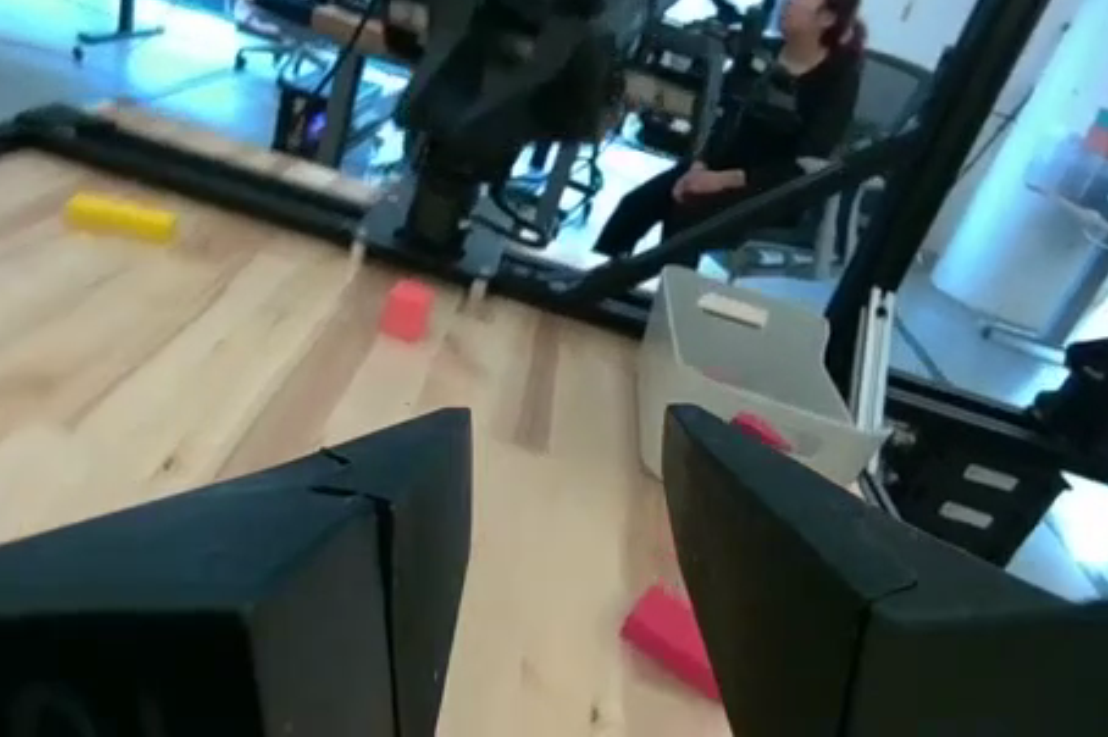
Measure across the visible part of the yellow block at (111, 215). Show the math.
True size ≈ 7.9 cm
Endpoints: (66, 208), (175, 226)
Size in pixels = sqrt((175 - 66)^2 + (226 - 208)^2) = 110 px
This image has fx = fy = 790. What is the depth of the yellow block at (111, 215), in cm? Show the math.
Depth = focal length * true size / size in pixels = 790 * 7.9 / 110 = 56.7 cm
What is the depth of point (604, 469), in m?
0.509
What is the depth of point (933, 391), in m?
0.737
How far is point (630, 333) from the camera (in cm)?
69.8
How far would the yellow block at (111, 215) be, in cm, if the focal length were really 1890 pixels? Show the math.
Depth = focal length * true size / size in pixels = 1890 * 7.9 / 110 = 135.7 cm
